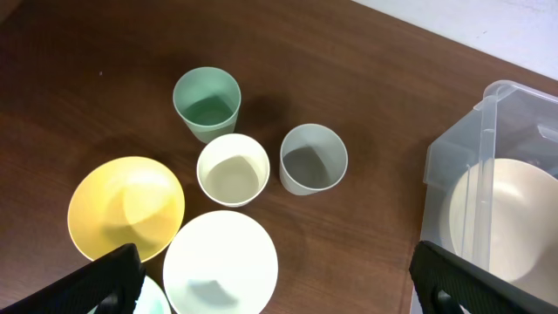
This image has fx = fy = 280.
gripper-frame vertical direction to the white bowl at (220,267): down
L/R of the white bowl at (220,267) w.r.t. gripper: left
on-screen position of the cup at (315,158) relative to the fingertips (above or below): above
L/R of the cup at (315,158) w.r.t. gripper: right
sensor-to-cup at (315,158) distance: 15 inches
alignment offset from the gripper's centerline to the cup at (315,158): right: 2 inches, down: 4 inches
